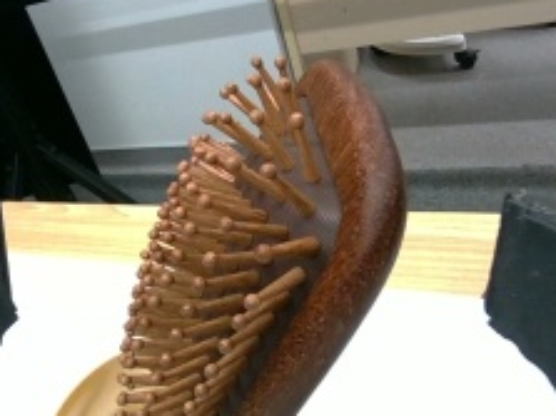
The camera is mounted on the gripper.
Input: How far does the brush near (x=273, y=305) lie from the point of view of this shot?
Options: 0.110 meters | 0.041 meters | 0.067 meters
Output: 0.110 meters
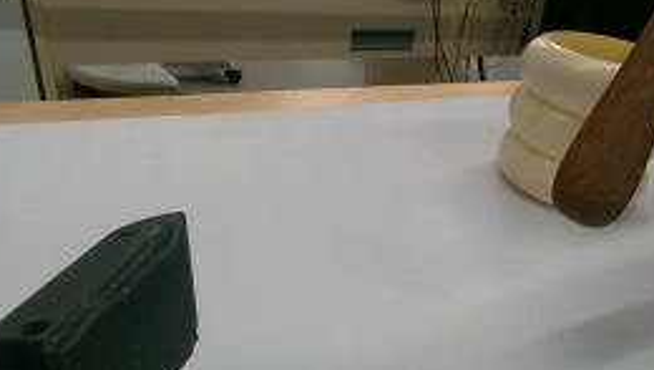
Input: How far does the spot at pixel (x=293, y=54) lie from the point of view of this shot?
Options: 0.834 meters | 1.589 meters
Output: 1.589 meters
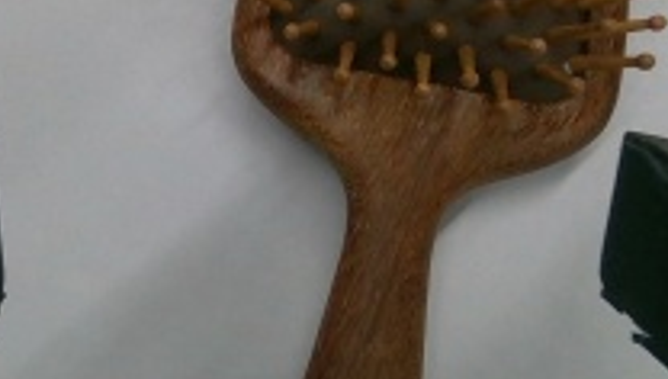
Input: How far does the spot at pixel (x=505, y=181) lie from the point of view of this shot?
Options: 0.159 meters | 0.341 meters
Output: 0.159 meters
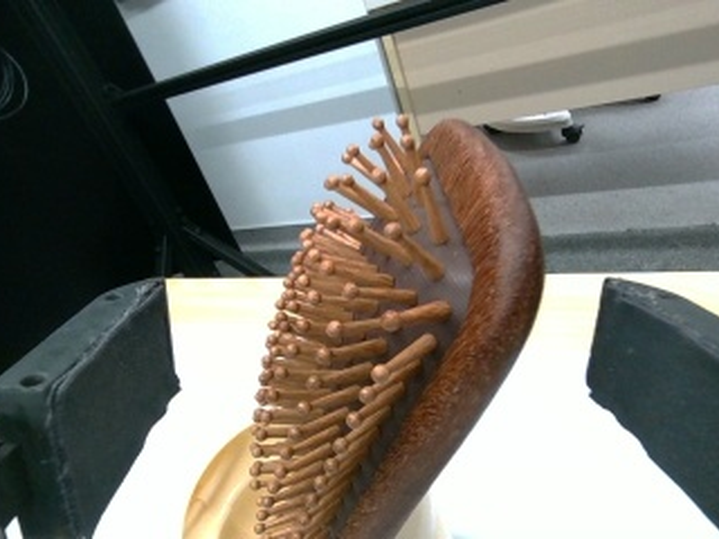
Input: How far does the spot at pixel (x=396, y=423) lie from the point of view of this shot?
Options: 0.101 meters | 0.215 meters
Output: 0.101 meters
